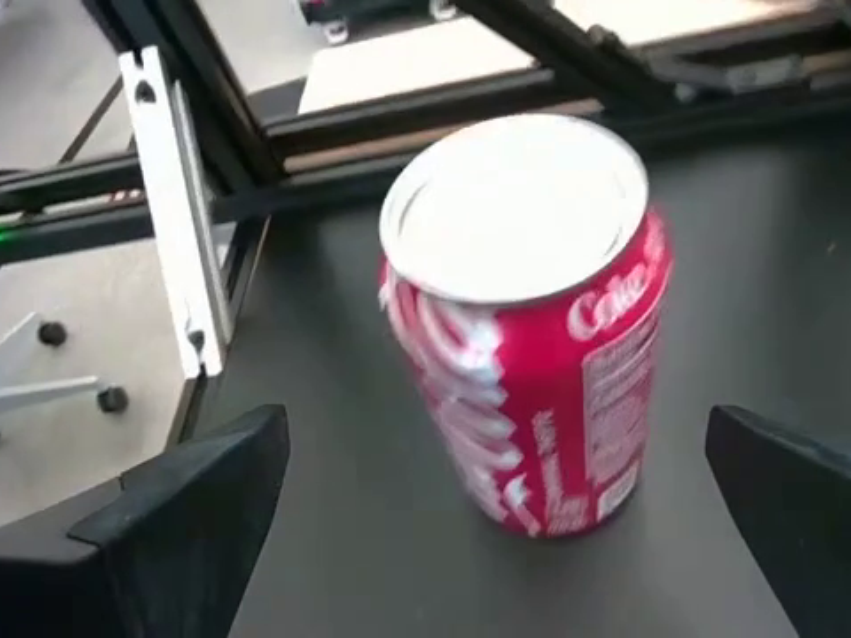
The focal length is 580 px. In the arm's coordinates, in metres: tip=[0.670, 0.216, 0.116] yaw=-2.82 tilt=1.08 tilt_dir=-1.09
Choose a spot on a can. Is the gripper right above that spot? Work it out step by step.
Can: at (525, 319)
Where the gripper would land: (564, 582)
Gap right in the picture ~ 0.009 m (measured parallel to the ground, though from here the point appears left of the landing spot)
Gap up in the picture ~ 0.013 m
Picture right, in the arm's axes = (cos(yaw), sin(yaw)) = (cos(-2.82), sin(-2.82)) = (-0.949, -0.316)
Picture up, in the arm's axes = (-sin(yaw), cos(yaw)) = (0.316, -0.949)
Move = gap right * picture right + gap up * picture up = 0.009 * (-0.949, -0.316) + 0.013 * (0.316, -0.949) = (-0.004, -0.015) m
Target = tip + move = (0.670, 0.216) + (-0.004, -0.015) = (0.666, 0.201) m
Distance to move = sqrt((-0.004)**2 + (-0.015)**2) = 0.016 m
Lined up (within 0.02 m)? 0.016 < 0.02, so yes
